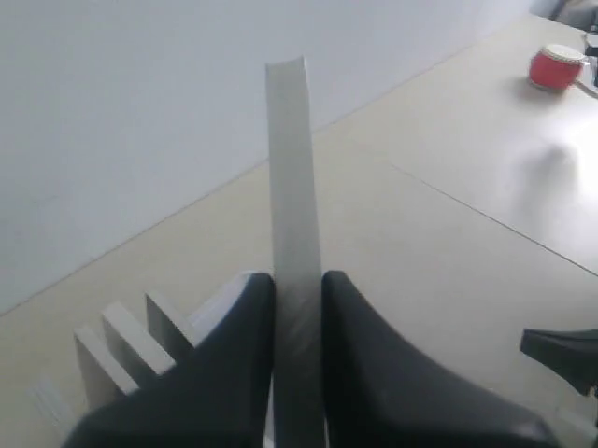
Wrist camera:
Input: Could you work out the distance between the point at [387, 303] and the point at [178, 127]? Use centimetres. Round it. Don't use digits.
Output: forty-two centimetres
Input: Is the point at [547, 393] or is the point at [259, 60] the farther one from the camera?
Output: the point at [259, 60]
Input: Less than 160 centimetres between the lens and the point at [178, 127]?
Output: yes
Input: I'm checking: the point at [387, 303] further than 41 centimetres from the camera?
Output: yes
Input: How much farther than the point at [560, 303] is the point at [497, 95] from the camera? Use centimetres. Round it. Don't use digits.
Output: fifty-three centimetres
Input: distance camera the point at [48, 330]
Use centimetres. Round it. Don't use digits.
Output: sixty-two centimetres
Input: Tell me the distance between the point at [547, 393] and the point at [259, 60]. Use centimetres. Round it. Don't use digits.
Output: sixty-six centimetres
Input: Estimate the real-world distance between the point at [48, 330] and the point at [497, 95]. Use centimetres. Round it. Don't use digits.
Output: one hundred nineteen centimetres
